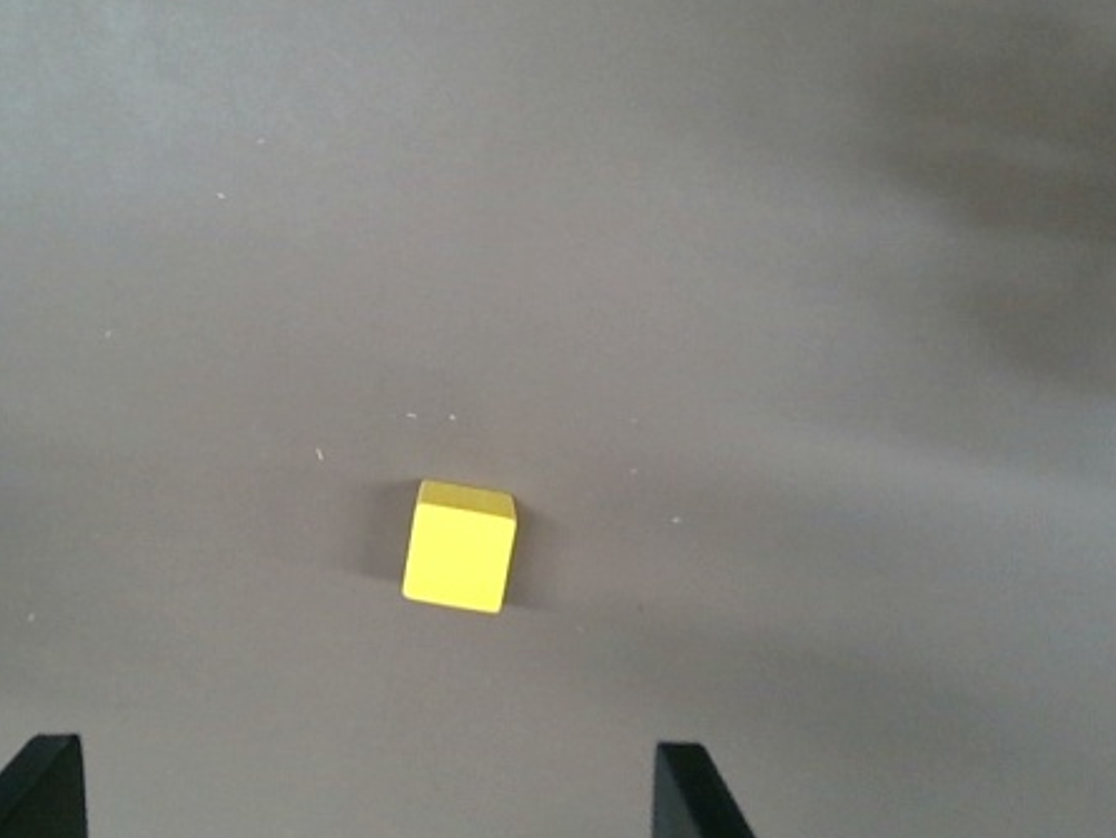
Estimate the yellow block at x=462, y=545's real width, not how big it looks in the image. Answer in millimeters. Approx. 47 mm.
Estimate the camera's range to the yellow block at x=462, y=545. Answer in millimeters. Approx. 472 mm.
